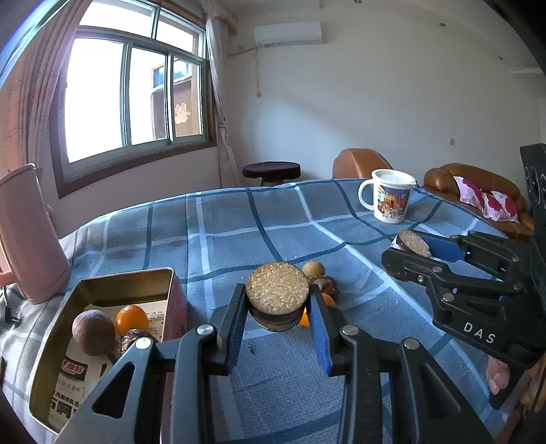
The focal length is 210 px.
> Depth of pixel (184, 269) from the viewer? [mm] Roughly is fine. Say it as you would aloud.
Two hundred seventy-seven millimetres.
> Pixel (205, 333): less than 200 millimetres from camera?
Yes.
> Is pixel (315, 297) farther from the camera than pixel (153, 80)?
No.
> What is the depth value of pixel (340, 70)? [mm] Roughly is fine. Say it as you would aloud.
One thousand seven hundred seventy-three millimetres.
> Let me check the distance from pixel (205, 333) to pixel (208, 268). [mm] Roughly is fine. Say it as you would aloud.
Two hundred seven millimetres.
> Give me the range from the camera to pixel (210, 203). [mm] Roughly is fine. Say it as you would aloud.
Three hundred eighty-eight millimetres.
